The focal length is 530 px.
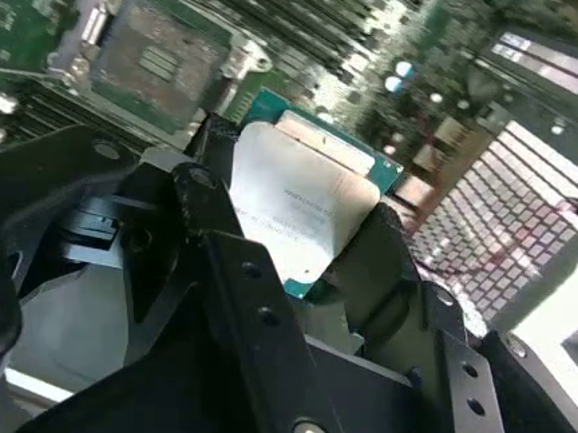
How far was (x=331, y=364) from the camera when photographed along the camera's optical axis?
3.55 inches

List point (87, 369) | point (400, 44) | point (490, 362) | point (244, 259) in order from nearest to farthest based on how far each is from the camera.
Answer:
point (244, 259)
point (490, 362)
point (87, 369)
point (400, 44)

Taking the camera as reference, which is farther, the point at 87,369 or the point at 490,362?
the point at 87,369

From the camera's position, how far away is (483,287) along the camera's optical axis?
0.224 metres

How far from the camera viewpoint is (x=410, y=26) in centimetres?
28.2

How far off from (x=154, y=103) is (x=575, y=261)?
21.5cm

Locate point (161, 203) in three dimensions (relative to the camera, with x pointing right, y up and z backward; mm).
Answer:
(-27, 3, -109)

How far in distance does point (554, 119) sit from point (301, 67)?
5.00 inches

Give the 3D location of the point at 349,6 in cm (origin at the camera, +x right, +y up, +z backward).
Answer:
(3.1, 10.8, -27.3)

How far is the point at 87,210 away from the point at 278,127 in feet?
0.188

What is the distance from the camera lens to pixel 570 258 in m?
0.183

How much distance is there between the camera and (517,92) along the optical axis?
0.882 ft

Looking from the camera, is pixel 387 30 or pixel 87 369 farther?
pixel 387 30

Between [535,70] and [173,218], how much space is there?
197 millimetres

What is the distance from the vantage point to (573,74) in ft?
0.698

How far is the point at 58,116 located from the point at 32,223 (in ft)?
0.758

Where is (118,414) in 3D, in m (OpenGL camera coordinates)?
(-0.021, -0.024, -0.064)

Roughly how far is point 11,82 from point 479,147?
0.249 meters

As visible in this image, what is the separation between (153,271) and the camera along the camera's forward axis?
0.106 meters

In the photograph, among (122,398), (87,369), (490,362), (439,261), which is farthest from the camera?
(439,261)

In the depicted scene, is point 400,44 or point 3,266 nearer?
point 3,266

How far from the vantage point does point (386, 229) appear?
14.7 cm

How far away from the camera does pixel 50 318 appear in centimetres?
22.4
